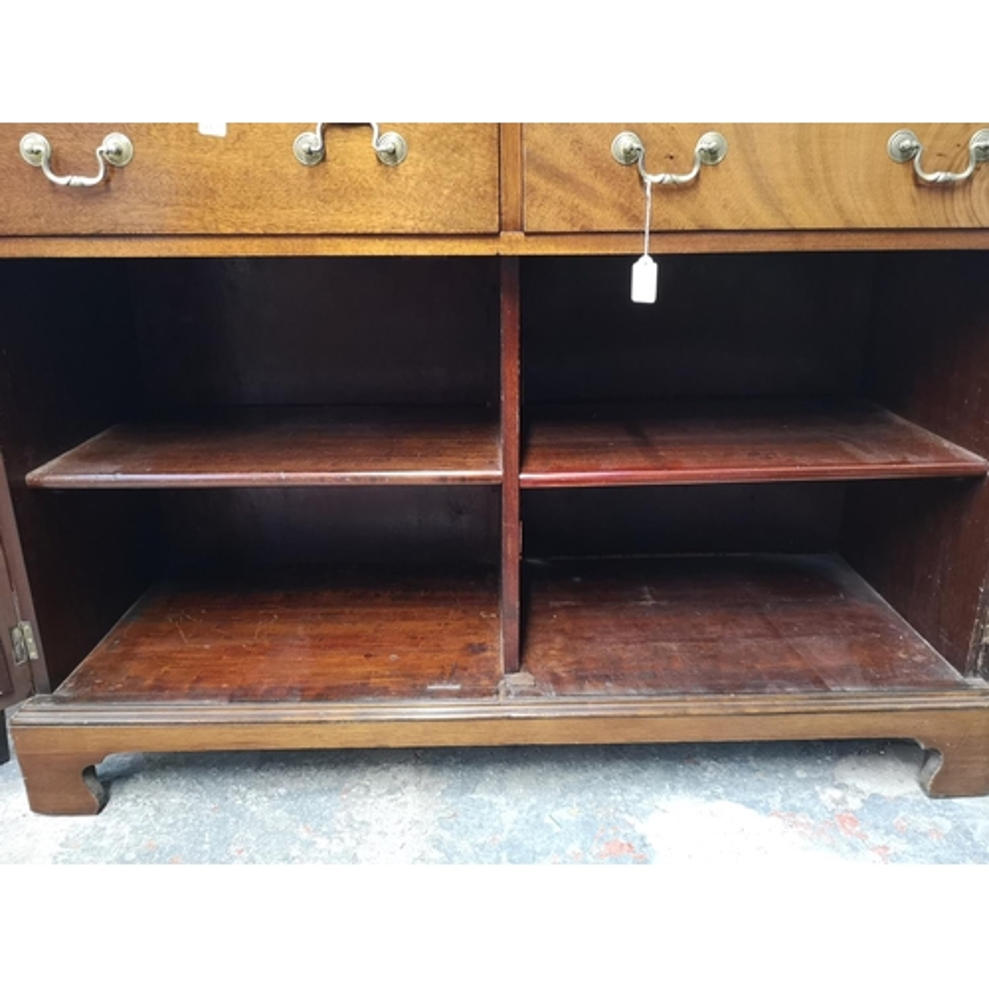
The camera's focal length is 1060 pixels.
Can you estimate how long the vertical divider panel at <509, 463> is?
Approximately 16.3 in.
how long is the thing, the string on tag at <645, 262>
Approximately 4.5 in.
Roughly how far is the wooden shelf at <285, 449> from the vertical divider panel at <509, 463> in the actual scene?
Approximately 10.3 in.
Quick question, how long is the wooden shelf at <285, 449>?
Approximately 20.3 in.
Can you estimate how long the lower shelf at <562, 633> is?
Approximately 39.4 in.
